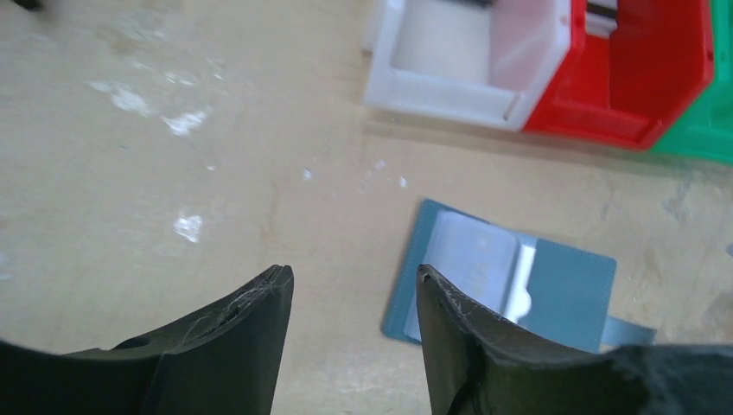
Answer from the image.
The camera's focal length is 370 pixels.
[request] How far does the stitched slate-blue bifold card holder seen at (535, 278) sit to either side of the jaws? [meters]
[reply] 0.132 m to the right
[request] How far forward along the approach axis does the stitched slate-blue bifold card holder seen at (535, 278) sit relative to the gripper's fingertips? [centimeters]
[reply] 7.0 cm
